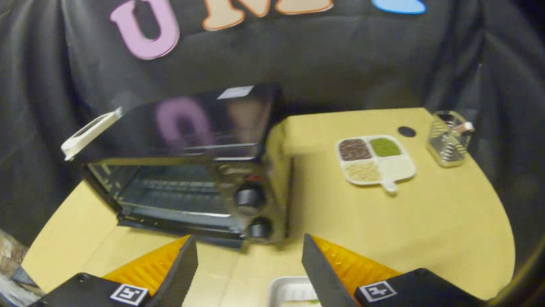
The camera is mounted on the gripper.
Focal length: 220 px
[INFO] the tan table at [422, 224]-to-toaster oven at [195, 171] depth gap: 152 mm
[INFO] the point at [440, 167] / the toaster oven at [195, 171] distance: 501 mm
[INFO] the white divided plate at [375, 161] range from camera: 388 mm
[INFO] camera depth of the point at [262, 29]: 513 mm
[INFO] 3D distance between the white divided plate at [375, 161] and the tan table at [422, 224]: 168 mm
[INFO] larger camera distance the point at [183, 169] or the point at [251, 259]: The point at [183, 169]
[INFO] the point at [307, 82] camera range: 601 mm
